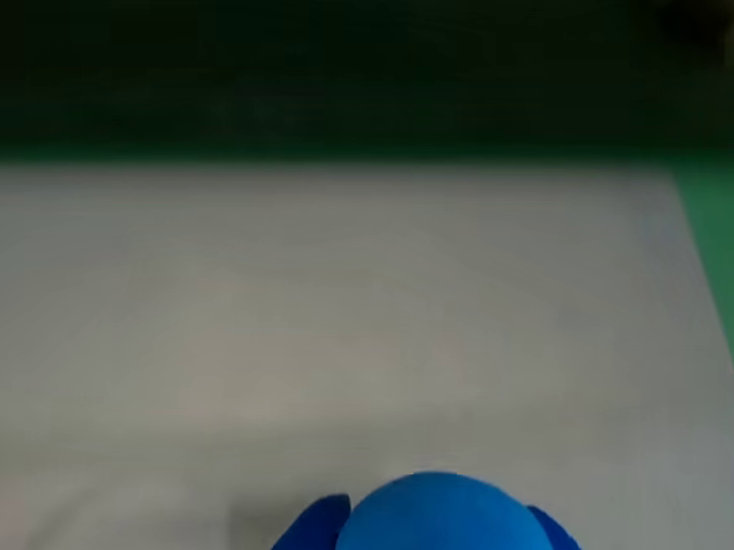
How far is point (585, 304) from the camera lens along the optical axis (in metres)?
0.229

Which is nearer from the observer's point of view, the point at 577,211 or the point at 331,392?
the point at 331,392

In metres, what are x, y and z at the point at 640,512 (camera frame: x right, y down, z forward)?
(0.115, 0.100, 0.195)

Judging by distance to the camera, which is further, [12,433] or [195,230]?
[195,230]

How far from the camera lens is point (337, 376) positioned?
0.202m

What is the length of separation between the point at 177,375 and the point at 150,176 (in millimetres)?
98

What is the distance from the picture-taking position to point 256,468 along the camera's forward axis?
0.605 ft

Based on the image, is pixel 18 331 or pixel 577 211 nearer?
pixel 18 331

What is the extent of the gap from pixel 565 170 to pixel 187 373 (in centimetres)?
21.9

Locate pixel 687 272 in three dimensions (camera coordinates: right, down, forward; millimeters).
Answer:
(165, -1, 242)

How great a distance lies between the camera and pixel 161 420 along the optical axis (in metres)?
0.184

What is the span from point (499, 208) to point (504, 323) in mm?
63

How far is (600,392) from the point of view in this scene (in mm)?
213

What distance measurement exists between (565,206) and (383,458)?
161mm

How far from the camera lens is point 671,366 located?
0.221 meters

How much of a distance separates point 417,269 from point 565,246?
0.080 metres

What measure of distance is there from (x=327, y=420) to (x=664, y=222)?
0.206m

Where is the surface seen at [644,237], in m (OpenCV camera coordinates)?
(0.146, -0.020, 0.249)

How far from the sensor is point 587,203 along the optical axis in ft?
0.832

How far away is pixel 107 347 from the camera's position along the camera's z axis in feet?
0.626

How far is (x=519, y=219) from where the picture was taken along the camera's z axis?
245 mm
